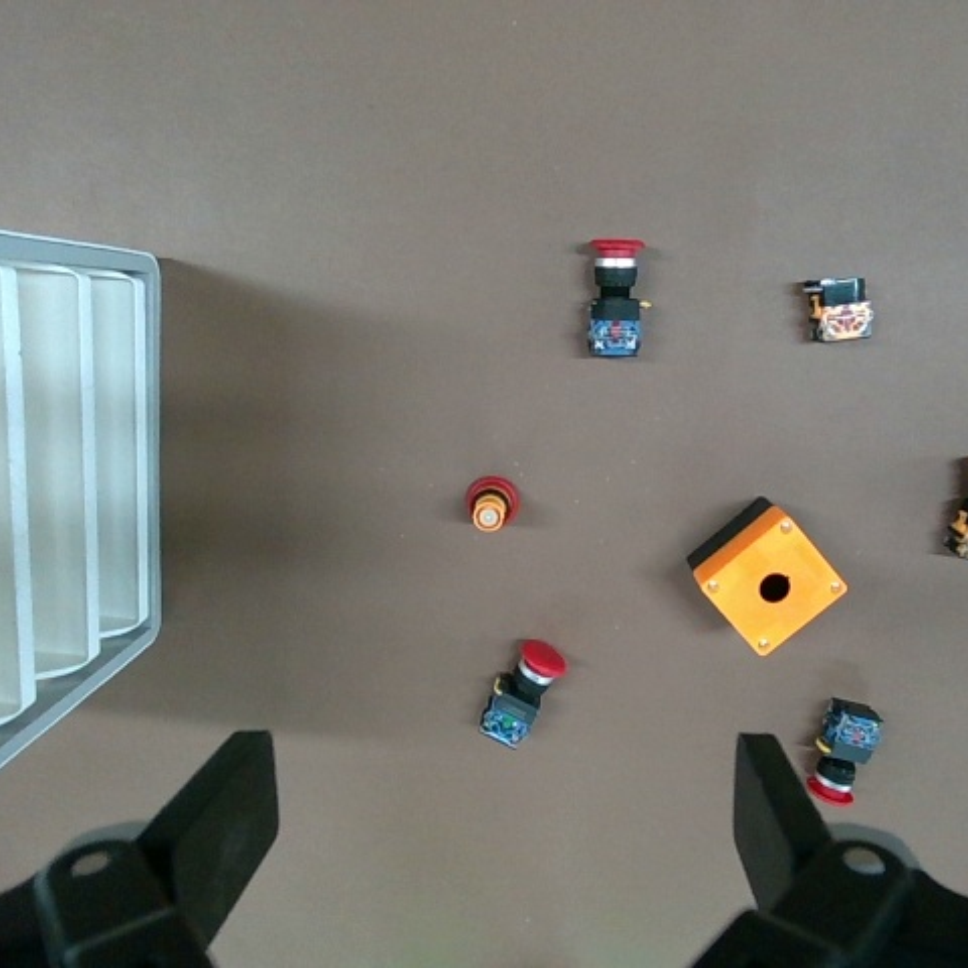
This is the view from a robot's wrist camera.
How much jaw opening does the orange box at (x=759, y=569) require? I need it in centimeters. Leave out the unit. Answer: 7.6
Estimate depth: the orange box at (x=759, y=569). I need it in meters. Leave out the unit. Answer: 0.535
